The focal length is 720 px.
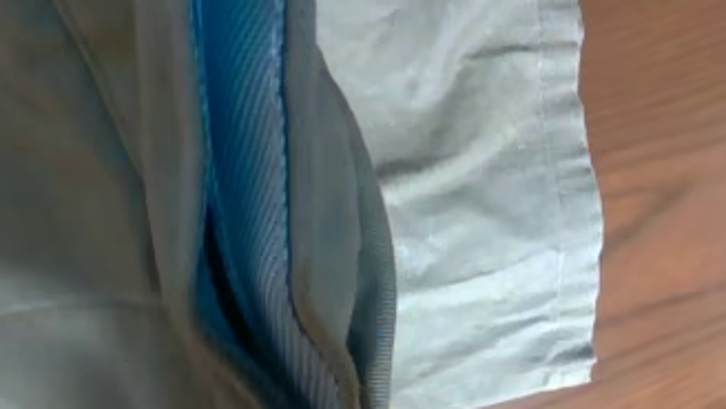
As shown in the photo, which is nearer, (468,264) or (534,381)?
(468,264)

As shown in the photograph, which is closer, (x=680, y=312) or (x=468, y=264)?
(x=468, y=264)

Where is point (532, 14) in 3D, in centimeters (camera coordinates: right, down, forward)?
(7.1, -8.0, 31.2)

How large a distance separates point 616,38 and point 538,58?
0.041 metres

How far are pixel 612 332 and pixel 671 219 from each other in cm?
6.4

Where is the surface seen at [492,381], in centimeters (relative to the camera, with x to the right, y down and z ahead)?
(6.4, 8.8, 35.2)

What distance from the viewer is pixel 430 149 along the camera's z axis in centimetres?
30.8

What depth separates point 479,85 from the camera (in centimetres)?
31.2

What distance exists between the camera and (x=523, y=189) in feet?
1.085

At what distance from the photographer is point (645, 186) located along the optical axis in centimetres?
35.4

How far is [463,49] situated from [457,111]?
0.083 ft

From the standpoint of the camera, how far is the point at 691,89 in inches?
13.75

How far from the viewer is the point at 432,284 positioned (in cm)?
32.6

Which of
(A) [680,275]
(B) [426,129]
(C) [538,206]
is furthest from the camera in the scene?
(A) [680,275]

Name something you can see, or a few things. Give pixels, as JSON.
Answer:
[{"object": "trousers", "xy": [34, 200]}]

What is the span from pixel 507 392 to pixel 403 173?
0.131m

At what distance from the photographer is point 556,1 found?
314 millimetres

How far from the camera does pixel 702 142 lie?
35.8 centimetres
